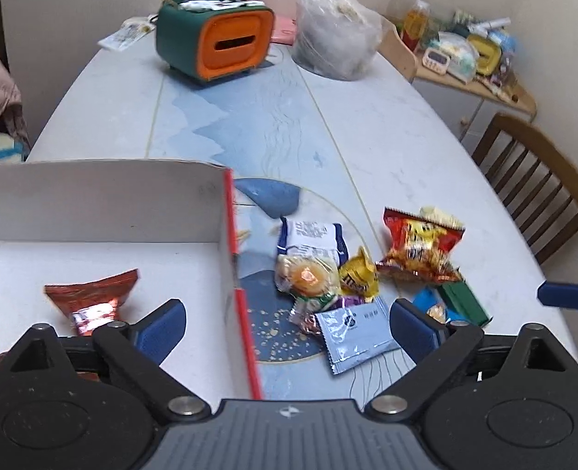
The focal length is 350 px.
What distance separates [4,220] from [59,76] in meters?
0.95

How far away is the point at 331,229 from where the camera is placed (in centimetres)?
40.6

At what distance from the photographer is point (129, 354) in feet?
0.26

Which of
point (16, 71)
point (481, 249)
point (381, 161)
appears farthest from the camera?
point (16, 71)

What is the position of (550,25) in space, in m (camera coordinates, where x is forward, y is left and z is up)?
(0.809, -0.963, 0.753)

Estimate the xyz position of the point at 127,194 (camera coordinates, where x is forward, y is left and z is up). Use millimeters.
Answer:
(295, 150, 37)

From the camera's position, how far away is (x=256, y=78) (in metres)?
0.64

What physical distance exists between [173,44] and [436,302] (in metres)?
0.58

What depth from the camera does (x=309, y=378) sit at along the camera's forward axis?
30.0 cm

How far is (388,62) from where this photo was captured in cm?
89.4

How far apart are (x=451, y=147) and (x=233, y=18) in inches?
19.36

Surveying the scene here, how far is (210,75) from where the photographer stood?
555mm

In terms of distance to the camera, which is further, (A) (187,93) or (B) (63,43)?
(B) (63,43)

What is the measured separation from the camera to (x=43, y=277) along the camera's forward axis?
29.0 centimetres

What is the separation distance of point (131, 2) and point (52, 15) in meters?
0.28

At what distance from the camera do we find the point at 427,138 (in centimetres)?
63.7

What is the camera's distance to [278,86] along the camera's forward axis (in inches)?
25.10

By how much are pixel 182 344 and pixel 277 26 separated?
35.46 inches

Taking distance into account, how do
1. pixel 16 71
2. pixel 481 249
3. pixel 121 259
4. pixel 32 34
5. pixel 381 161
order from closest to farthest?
pixel 121 259, pixel 481 249, pixel 381 161, pixel 32 34, pixel 16 71

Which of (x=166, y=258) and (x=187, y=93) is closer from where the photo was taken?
(x=166, y=258)

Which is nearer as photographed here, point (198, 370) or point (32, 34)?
point (198, 370)

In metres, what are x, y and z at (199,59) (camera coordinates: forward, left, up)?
(0.515, 0.151, 0.294)

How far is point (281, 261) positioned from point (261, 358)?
0.325ft
